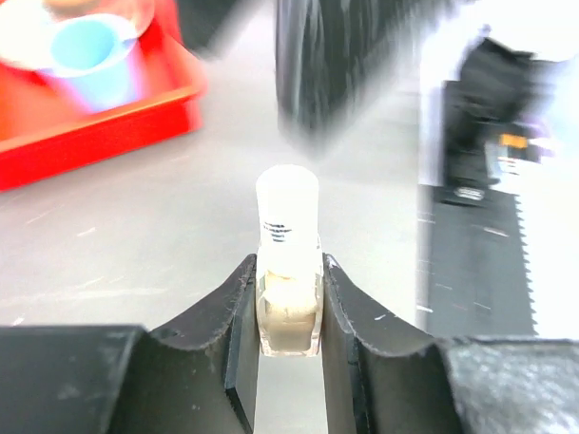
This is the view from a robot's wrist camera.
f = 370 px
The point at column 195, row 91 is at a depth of 42 cm.
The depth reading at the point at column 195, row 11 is 12 cm.
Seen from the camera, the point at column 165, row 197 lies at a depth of 44 cm.
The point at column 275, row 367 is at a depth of 35 cm.
